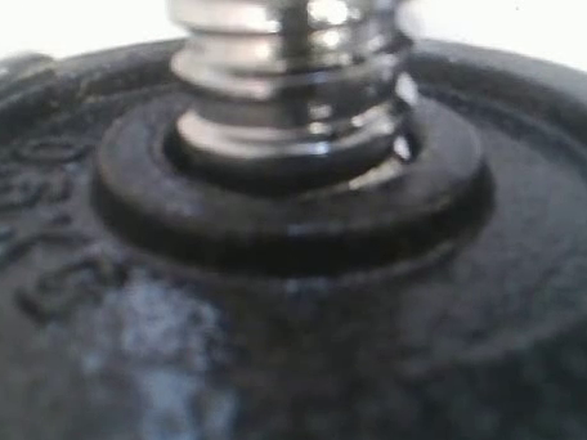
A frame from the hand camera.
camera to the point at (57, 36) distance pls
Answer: Approximately 0.184m.
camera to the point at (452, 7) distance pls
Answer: Approximately 0.218m.
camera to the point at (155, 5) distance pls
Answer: Approximately 0.191m.
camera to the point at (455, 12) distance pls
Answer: Approximately 0.218m.
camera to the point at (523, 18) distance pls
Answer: Approximately 0.225m.
